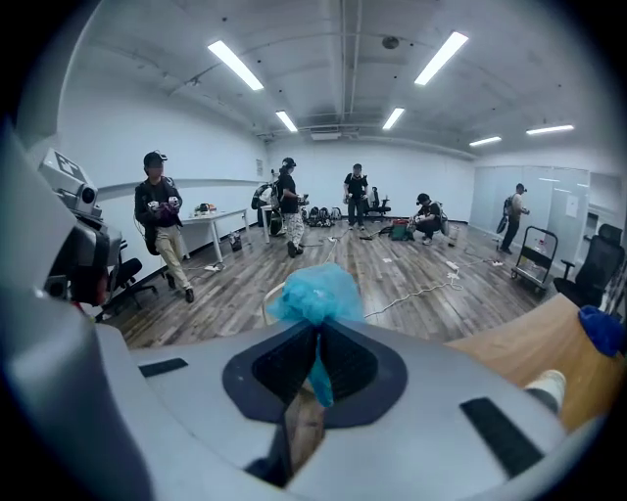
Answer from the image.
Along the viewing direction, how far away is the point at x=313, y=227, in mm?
about 4272 millimeters
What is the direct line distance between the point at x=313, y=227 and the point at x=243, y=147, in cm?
about 330.8 centimeters
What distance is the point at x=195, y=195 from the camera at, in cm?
about 253.2 centimeters
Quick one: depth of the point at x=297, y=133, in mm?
about 4719 millimeters
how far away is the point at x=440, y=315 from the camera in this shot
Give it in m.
about 1.044 meters
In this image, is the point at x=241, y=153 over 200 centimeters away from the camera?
yes
